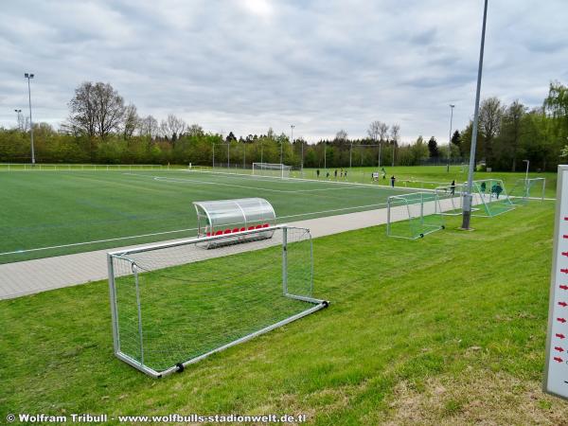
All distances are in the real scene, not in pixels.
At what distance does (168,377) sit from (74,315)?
123 inches

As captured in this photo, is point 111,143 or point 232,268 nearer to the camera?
point 232,268

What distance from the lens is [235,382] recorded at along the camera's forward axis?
474 cm

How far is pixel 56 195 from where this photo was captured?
91.8 ft

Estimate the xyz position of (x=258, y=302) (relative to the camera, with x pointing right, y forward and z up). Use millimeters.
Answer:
(-497, 8266, -1771)

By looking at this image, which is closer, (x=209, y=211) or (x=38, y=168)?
(x=209, y=211)

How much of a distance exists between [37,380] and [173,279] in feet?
13.7

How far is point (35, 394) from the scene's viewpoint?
16.7 feet

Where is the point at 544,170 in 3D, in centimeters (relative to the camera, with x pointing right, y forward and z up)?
(3862, 6181, 624)

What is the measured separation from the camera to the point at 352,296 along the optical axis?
851 cm

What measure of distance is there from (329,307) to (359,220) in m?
11.6

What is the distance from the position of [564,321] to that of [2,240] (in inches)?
634

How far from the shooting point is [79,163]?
76062 millimetres

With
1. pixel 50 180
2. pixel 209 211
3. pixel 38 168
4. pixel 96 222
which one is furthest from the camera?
pixel 38 168

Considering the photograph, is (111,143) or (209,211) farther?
(111,143)

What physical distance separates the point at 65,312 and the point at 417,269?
7941mm

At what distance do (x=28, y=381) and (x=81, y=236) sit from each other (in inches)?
413

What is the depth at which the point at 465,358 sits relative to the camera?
13.5 ft

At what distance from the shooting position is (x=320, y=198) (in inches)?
1158

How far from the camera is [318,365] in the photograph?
4.62m

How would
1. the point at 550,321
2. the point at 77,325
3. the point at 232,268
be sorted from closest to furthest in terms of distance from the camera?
the point at 550,321, the point at 77,325, the point at 232,268

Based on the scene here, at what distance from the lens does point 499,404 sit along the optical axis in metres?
3.37

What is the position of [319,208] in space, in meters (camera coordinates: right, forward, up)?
(2.01, 23.59, 0.24)
